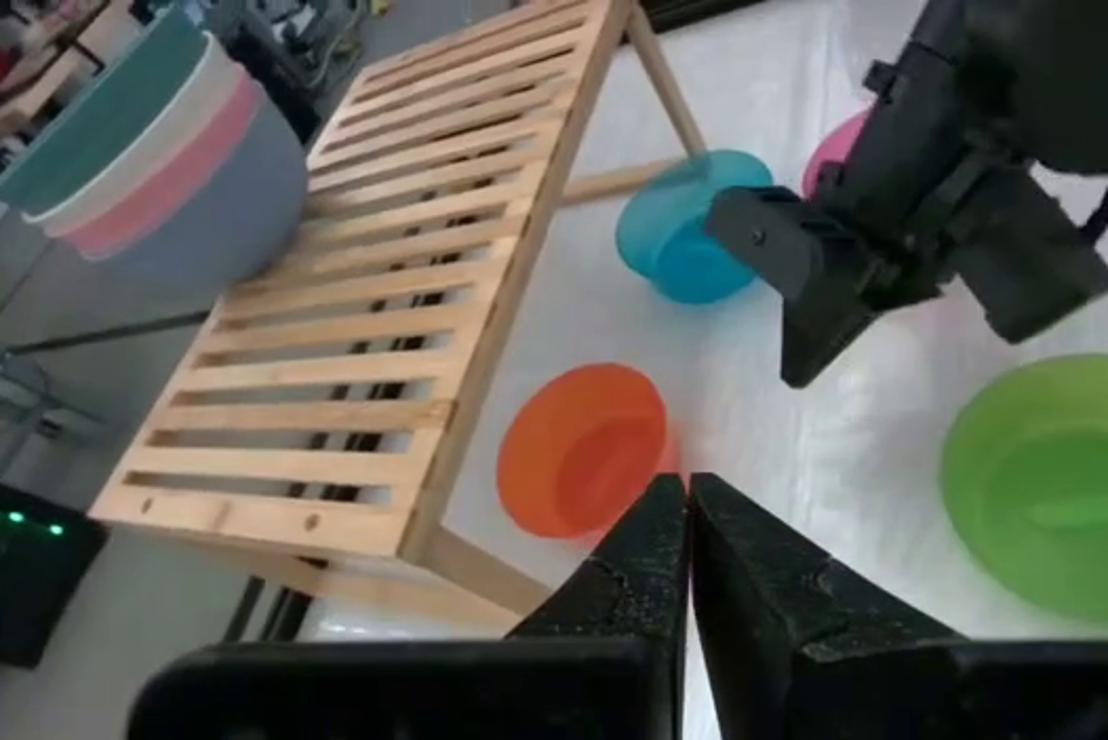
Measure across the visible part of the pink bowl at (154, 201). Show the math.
True span ≈ 13.3 cm
Opposite edges: (83, 256), (258, 98)
Apparent span = √((258 − 83)² + (256 − 98)²) = 236 px
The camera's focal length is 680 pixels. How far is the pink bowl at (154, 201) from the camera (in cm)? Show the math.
Depth = focal length × true span / apparent span = 680 × 13.3 / 236 = 38.3 cm
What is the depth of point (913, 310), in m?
0.41
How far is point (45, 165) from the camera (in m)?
0.34
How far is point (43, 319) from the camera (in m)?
3.58
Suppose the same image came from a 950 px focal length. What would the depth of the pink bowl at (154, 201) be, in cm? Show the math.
Depth = focal length × true span / apparent span = 950 × 13.3 / 236 = 53.5 cm
